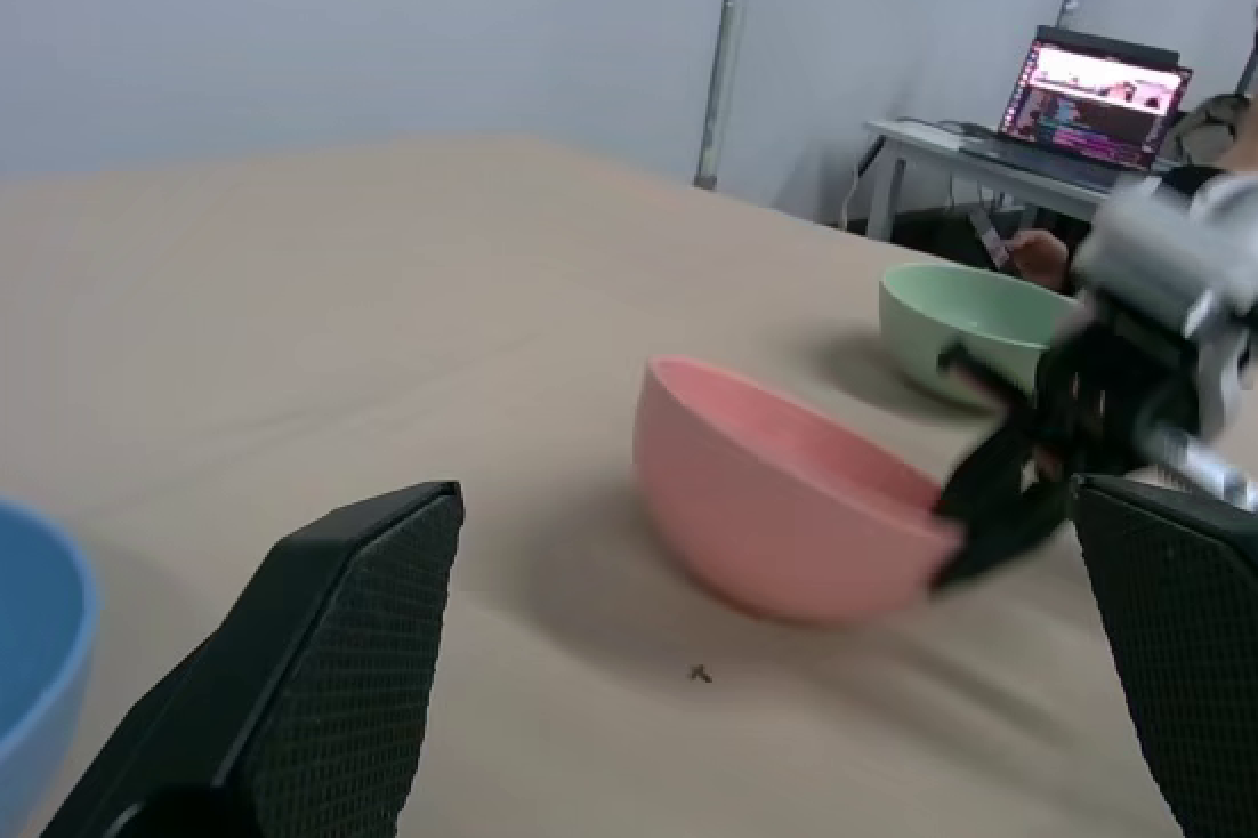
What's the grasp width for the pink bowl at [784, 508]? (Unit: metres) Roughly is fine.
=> approximately 0.10m
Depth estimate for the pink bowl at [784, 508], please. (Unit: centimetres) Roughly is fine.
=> approximately 26cm
